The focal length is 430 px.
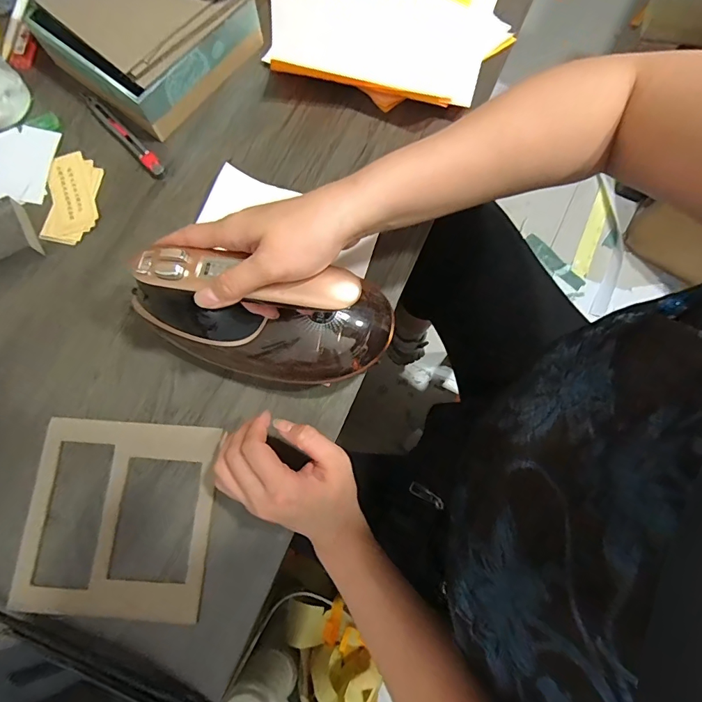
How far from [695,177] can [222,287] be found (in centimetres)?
30.0

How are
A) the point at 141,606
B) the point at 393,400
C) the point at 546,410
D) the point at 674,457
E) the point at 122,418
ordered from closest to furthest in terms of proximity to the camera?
the point at 674,457 < the point at 546,410 < the point at 141,606 < the point at 122,418 < the point at 393,400

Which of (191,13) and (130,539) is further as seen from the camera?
(191,13)

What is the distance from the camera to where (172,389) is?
1.400 feet

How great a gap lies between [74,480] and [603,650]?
432mm

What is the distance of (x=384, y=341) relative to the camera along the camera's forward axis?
1.295 ft

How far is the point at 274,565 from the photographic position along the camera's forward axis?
1.248 feet

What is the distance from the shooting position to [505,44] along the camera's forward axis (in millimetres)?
520

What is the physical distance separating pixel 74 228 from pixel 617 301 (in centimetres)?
126.6

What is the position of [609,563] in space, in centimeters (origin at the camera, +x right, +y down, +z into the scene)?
(12.5, 10.2, 20.7)

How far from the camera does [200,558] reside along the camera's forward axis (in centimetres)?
38.5

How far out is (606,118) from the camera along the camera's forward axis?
0.298 metres

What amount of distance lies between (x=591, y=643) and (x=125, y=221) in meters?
0.530

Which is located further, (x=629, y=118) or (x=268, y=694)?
(x=268, y=694)

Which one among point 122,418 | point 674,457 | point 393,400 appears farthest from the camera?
point 393,400

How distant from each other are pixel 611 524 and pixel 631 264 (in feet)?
3.959

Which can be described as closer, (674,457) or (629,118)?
(674,457)

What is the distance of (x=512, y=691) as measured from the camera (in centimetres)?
23.6

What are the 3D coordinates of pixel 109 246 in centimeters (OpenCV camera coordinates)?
(-26.0, -11.2, 46.1)

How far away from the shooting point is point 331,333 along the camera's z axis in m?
0.383

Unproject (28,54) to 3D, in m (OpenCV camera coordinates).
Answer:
(-0.382, -0.350, 0.506)

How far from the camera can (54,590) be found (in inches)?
14.88

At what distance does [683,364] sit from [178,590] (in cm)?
41.4
